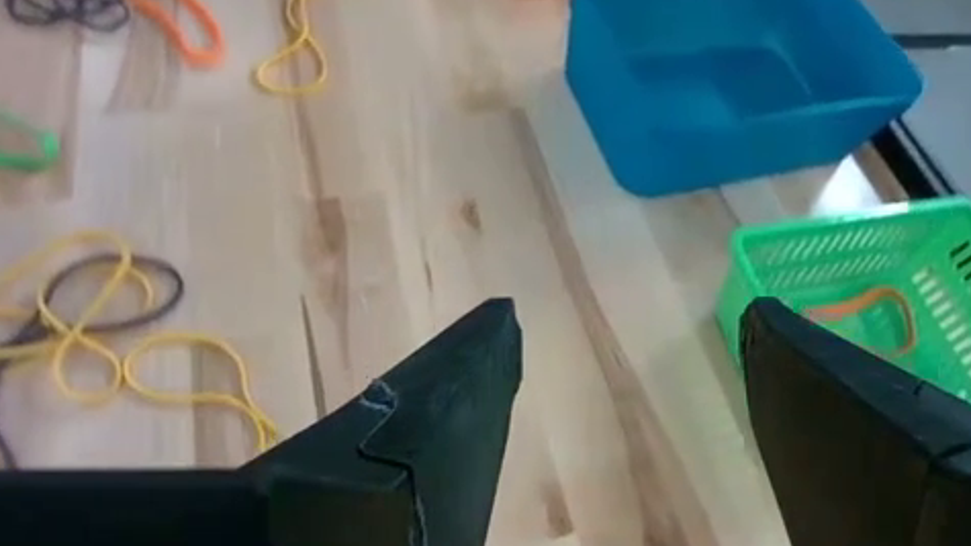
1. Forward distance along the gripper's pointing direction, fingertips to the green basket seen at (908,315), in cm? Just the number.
21.7
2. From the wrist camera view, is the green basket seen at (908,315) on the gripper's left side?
no
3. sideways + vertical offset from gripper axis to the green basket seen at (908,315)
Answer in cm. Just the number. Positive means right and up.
16.6, -11.9
